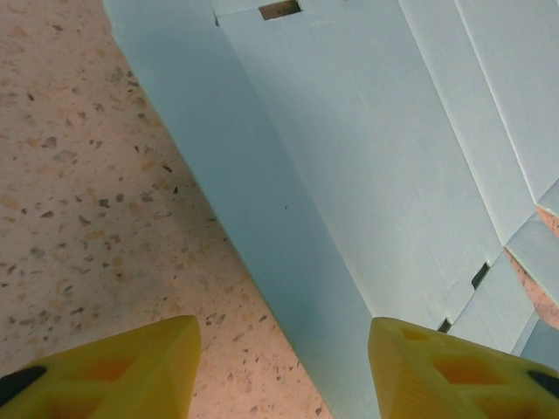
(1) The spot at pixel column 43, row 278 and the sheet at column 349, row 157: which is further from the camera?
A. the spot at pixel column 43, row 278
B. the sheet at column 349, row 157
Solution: B
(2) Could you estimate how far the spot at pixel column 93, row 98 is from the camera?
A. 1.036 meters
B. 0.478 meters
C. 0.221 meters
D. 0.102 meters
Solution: D
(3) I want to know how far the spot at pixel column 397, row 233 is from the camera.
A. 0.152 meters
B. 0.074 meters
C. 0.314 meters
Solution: A
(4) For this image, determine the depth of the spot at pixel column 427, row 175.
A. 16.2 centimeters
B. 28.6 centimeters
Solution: A
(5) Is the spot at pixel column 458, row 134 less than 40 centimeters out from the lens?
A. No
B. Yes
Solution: B
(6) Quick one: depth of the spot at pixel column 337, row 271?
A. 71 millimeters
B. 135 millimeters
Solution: B
